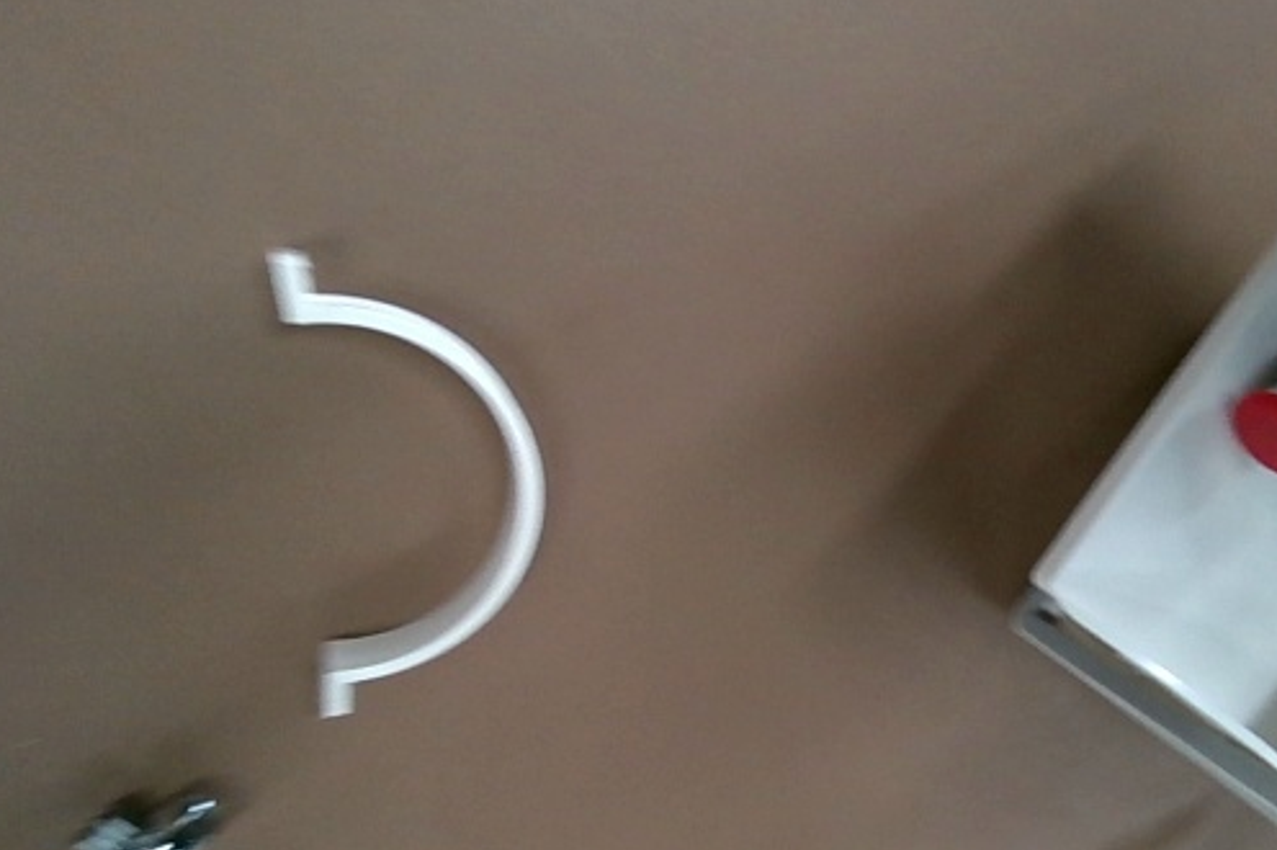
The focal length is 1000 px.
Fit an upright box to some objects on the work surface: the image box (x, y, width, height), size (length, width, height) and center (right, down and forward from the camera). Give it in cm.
- white curved plastic part: [268, 250, 278, 466]; [19.1, 9.8, 1.8]; [-9.1, 2.8, 43.2] cm

